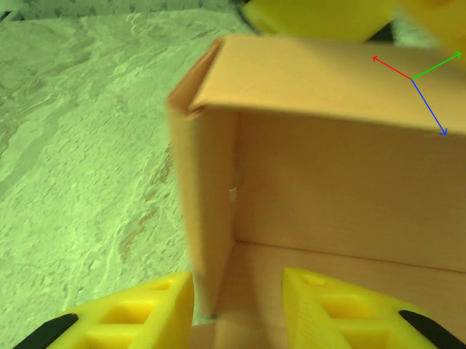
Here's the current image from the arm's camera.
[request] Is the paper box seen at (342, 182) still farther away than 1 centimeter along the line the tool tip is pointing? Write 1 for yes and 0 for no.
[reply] 1
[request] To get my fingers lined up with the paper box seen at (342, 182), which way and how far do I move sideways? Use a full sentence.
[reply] The lateral move that lines the hand up with the paper box seen at (342, 182) is 4.0 centimeters to the right.
